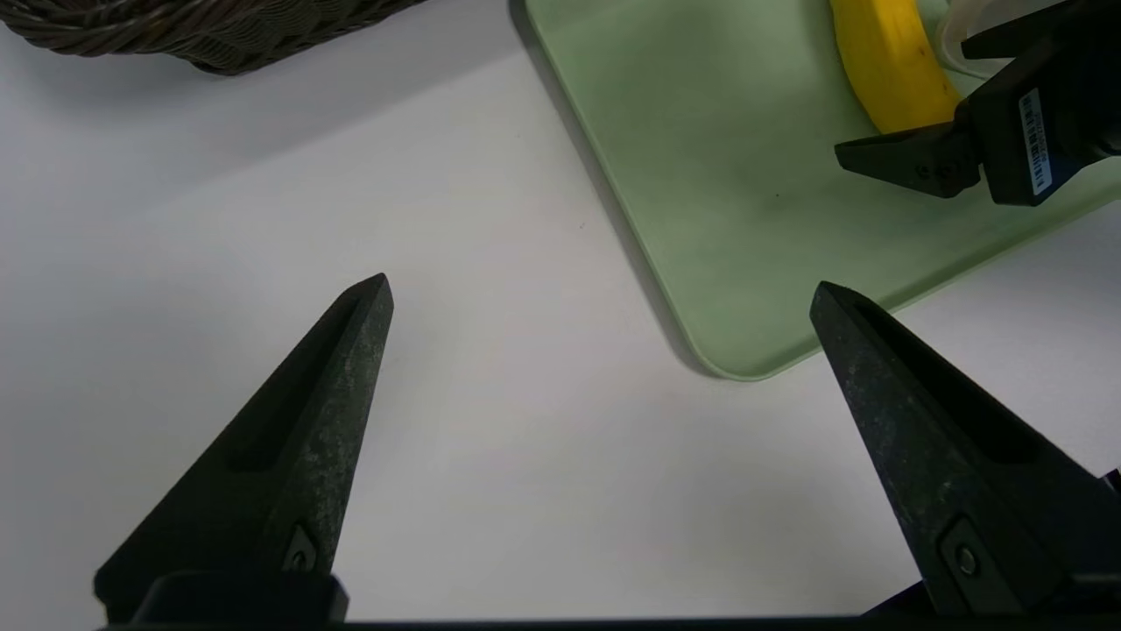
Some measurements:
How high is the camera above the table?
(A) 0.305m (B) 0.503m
(A) 0.305m
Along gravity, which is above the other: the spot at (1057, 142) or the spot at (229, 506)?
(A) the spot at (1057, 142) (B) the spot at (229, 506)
(B) the spot at (229, 506)
